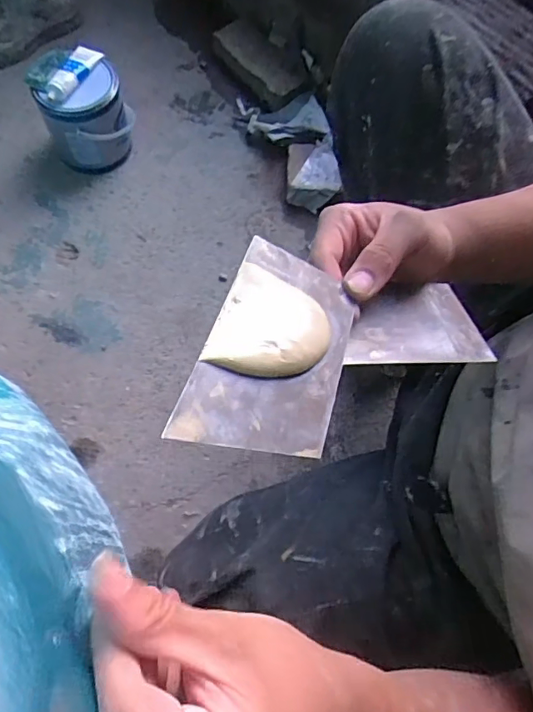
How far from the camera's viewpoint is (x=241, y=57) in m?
1.179

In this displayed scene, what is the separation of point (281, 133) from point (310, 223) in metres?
0.207

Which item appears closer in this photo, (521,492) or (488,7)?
(521,492)

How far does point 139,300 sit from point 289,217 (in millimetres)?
362

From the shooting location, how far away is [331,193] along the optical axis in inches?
41.92

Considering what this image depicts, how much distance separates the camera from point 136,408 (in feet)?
3.044

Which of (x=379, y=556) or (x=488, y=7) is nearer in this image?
(x=379, y=556)

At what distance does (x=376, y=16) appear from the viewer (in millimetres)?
518

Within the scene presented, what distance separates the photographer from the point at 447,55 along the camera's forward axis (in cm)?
49.6

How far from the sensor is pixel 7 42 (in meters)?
1.161

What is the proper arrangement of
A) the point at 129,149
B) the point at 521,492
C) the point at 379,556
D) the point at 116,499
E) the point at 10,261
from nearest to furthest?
1. the point at 521,492
2. the point at 379,556
3. the point at 116,499
4. the point at 10,261
5. the point at 129,149

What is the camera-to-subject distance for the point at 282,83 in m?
1.167

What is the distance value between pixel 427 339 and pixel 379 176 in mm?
273

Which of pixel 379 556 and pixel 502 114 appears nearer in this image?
pixel 502 114

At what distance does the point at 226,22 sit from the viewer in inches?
47.21

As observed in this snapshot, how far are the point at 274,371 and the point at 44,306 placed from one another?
0.850 meters

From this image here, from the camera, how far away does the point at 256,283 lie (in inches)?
11.50

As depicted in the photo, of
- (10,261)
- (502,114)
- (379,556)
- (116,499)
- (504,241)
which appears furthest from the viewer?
(10,261)

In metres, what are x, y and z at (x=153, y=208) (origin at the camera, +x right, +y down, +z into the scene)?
(-0.234, -0.306, 1.074)

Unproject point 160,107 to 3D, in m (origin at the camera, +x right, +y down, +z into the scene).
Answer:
(-0.239, -0.560, 1.170)

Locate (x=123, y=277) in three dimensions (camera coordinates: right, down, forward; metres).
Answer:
(-0.280, -0.154, 1.017)

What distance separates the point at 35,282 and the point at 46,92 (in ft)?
1.120

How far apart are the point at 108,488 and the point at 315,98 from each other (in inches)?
35.11
